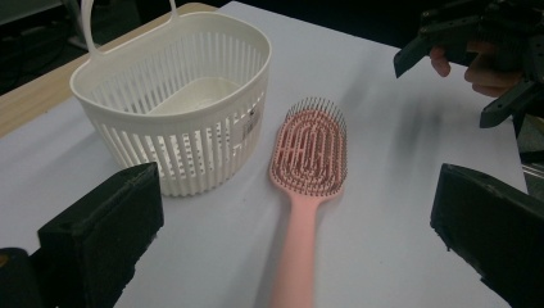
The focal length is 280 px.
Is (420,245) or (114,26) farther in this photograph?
(114,26)

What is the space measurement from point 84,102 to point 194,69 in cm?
14.8

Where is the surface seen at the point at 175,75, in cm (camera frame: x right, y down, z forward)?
(-9.9, -8.1, 28.3)

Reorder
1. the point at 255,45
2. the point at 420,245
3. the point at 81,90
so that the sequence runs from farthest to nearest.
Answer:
the point at 255,45, the point at 420,245, the point at 81,90

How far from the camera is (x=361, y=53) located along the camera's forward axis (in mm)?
456

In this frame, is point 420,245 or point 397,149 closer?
point 420,245

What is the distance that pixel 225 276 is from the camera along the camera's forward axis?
8.29 inches

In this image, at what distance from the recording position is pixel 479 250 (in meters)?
0.07

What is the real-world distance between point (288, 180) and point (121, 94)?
0.16 m

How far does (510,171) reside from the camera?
0.31 meters

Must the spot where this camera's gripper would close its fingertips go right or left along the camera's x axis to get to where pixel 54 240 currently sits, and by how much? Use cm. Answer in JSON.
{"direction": "left", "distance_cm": 5.1}

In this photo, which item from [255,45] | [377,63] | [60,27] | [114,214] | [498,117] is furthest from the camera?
[60,27]

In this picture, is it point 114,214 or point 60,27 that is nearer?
point 114,214

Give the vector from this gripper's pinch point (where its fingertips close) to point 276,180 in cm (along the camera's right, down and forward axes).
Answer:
(-0.6, 1.6, 14.3)

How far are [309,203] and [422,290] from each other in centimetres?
11.0

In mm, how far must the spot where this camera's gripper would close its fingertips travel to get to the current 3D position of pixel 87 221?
74

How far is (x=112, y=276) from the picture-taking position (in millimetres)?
63

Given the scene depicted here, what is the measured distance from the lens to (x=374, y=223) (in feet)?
0.82

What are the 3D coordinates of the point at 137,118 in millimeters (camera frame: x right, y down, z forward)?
(-81, -22, 168)

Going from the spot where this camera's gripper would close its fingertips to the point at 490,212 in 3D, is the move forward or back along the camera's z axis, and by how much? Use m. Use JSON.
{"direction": "back", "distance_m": 0.045}

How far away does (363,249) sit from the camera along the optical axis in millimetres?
234

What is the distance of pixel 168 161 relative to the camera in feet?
0.69

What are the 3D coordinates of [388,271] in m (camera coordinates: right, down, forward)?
(0.093, 0.094, 0.223)

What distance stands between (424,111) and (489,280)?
13.49 inches

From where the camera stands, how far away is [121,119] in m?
0.17

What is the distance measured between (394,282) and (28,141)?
1.194ft

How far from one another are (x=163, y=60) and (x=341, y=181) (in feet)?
0.67
